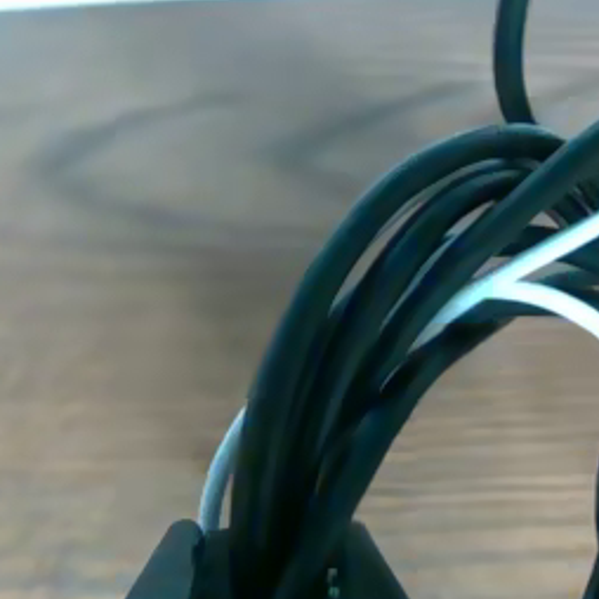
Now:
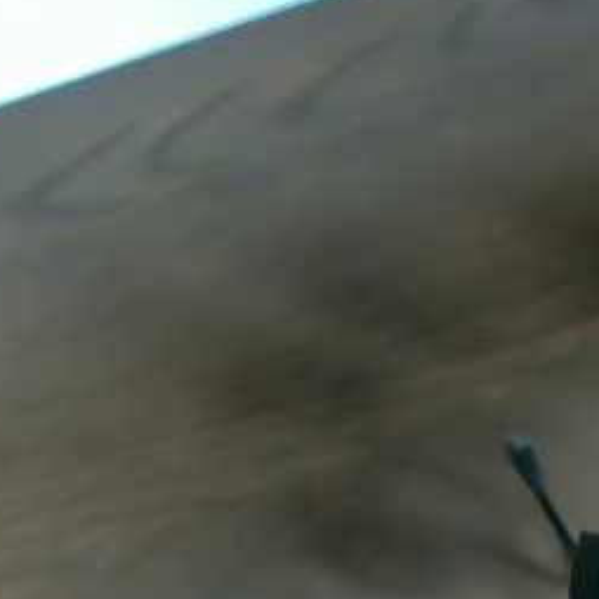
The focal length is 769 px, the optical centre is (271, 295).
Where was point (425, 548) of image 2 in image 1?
out of view
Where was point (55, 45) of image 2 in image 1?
out of view
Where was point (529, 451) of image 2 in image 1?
out of view
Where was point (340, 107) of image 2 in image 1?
out of view
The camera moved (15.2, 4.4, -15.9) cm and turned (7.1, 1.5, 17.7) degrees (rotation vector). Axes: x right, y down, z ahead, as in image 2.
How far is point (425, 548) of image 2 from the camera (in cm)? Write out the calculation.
Same point in image 1: out of view, so can't triangulate
Estimated depth: about 39.7 cm
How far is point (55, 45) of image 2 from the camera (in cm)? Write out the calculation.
Same point in image 1: out of view, so can't triangulate
Estimated depth: about 55.2 cm
